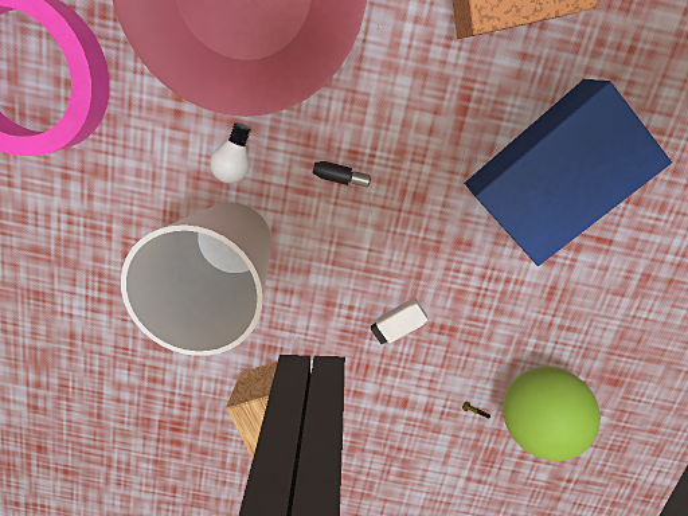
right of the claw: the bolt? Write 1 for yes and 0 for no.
1
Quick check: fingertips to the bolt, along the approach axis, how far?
about 21.0 centimetres
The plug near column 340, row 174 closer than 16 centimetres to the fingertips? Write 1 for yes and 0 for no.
0
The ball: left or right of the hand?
right
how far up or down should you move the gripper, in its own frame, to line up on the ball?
down: 13.7 centimetres
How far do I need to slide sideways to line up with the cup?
left: 9.6 centimetres
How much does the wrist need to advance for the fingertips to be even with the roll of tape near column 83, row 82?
about 20.5 centimetres
